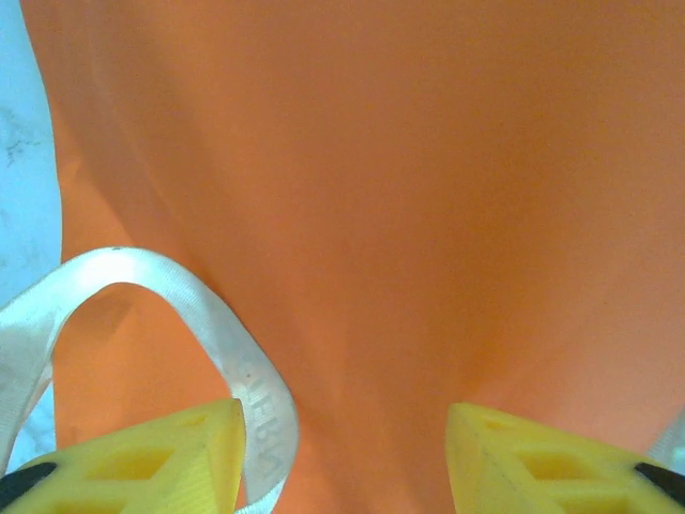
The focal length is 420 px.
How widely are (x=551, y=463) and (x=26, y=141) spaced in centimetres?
32.1

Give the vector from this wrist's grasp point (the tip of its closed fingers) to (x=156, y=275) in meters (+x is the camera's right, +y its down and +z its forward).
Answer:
(-0.075, -0.030, 0.074)

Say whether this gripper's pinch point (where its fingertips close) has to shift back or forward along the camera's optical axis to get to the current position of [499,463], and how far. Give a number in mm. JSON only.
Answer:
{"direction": "back", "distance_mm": 28}

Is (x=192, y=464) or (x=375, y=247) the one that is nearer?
(x=192, y=464)

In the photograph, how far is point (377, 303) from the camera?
132 millimetres

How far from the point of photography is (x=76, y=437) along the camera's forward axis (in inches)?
7.39

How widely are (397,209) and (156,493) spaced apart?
9.1cm

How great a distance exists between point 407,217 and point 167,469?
0.283 feet

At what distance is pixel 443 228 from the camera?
0.118 m

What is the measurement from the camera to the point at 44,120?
24.7 cm

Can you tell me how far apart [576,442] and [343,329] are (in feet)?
0.260

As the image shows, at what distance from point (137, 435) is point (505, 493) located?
6.2cm

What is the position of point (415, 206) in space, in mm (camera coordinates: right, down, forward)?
(21, -16, 120)

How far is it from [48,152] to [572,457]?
29.9 cm

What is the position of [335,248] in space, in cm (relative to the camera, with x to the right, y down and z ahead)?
(-0.2, -0.4, 13.4)

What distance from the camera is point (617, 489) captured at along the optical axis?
0.191ft

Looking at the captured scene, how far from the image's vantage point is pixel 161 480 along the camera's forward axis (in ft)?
0.199

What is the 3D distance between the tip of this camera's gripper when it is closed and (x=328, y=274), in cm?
5.4

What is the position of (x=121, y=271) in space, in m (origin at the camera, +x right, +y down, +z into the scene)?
(-0.090, 0.004, 0.171)

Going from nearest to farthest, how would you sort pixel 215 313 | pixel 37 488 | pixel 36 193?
pixel 37 488 < pixel 215 313 < pixel 36 193

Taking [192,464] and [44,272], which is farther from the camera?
[44,272]

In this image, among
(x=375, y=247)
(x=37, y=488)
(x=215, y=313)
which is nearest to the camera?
(x=37, y=488)

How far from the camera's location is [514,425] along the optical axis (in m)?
0.077

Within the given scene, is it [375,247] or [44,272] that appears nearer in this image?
[375,247]

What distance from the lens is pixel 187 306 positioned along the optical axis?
0.164 metres

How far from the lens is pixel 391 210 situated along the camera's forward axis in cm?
12.4
